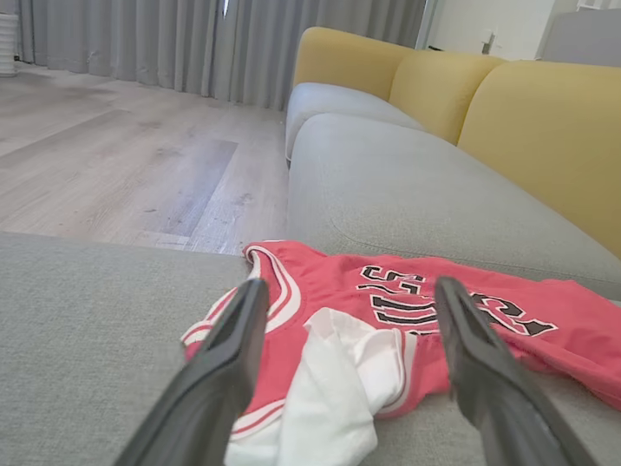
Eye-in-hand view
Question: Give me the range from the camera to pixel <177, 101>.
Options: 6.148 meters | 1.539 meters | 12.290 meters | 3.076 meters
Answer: 3.076 meters

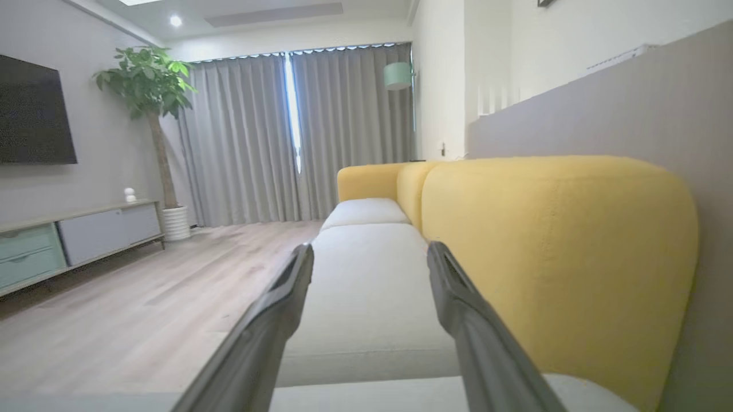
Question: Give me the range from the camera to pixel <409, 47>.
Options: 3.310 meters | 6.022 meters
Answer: 3.310 meters

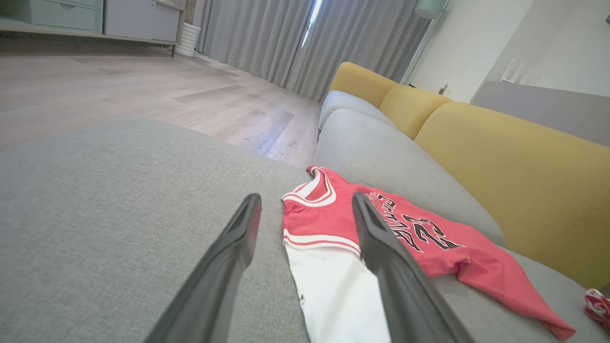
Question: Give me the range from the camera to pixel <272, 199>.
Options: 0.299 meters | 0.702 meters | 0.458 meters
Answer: 0.299 meters

